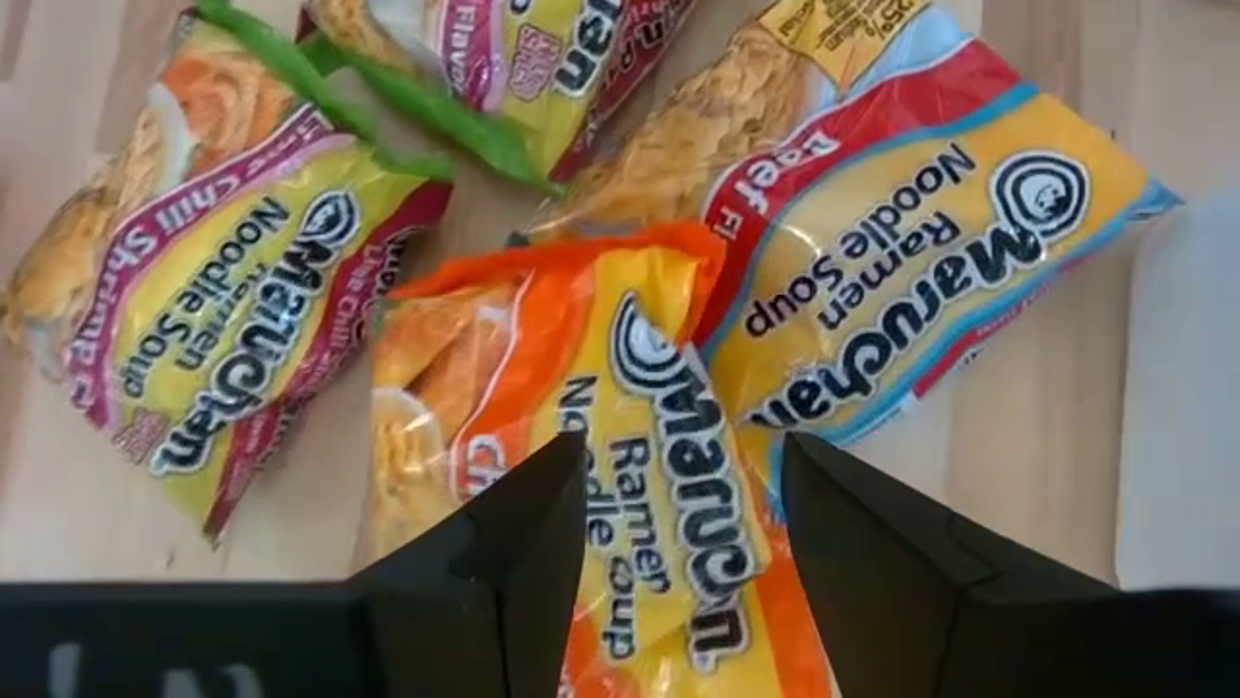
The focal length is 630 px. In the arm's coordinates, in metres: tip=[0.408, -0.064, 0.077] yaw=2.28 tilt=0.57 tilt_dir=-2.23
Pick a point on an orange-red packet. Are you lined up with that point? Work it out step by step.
Orange-red packet: pixel (640, 446)
Going straight down, the gripper lands at: (688, 466)
Gap right in the picture ≈ -0.010 m
Gap up in the picture ≈ 0.003 m
Picture right, in the arm's axes = (cos(yaw), sin(yaw)) = (cos(2.28), sin(2.28)) = (-0.651, 0.759)
Picture up, in the arm's axes = (-sin(yaw), cos(yaw)) = (-0.759, -0.651)
Move = gap right * picture right + gap up * picture up = -0.010 * (-0.651, 0.759) + 0.003 * (-0.759, -0.651) = (0.004, -0.010) m
Target = tip + move = (0.408, -0.064) + (0.004, -0.010) = (0.412, -0.074) m
Distance to move = sqrt(0.004^2 + (-0.010)^2) = 0.011 m
Lined up (within 0.02 m)? 0.011 < 0.02, so yes
